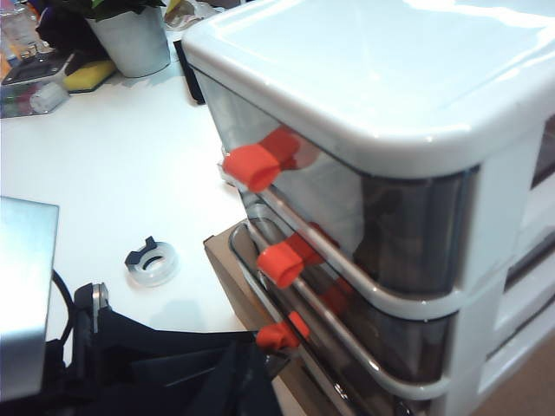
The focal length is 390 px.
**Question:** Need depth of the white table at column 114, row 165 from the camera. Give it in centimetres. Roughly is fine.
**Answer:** 59

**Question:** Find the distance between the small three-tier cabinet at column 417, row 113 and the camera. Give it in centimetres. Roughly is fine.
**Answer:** 8

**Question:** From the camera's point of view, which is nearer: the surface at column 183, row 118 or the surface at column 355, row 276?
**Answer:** surface at column 355, row 276

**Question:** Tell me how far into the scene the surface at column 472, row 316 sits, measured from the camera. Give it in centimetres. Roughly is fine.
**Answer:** 12

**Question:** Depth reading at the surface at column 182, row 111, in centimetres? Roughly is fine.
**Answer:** 69

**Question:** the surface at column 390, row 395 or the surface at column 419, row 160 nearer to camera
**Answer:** surface at column 419, row 160

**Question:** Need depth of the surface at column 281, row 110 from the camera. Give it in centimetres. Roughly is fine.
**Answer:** 11

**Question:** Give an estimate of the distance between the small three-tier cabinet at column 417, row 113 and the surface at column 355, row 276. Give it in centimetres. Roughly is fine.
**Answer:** 6

